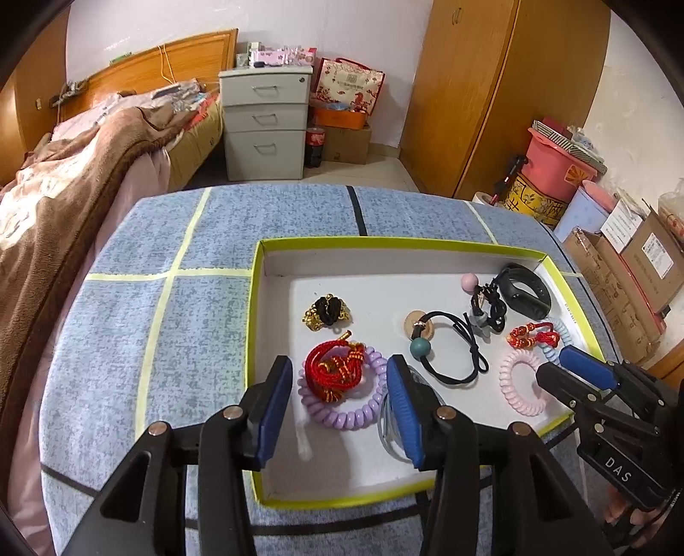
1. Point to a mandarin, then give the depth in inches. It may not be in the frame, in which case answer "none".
none
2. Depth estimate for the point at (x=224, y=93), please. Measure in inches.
roughly 30.9 inches
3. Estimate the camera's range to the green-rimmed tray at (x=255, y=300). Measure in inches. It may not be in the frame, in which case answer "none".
roughly 5.5 inches
